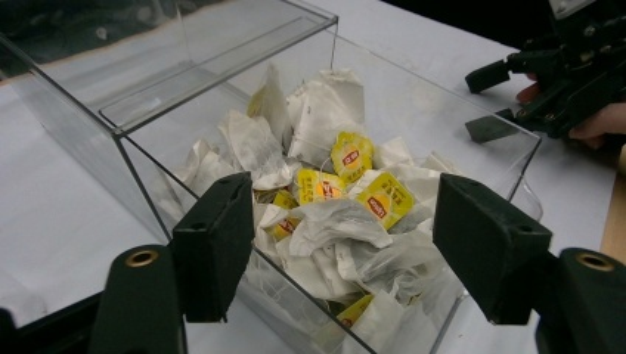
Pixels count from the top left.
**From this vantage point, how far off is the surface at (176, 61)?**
13.4 in

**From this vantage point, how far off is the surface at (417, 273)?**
6.1 in

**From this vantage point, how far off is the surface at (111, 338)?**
1.9 in

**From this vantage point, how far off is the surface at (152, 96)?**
12.2 in

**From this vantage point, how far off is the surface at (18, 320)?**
7.0 in

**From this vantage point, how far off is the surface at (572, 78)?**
10.3 in

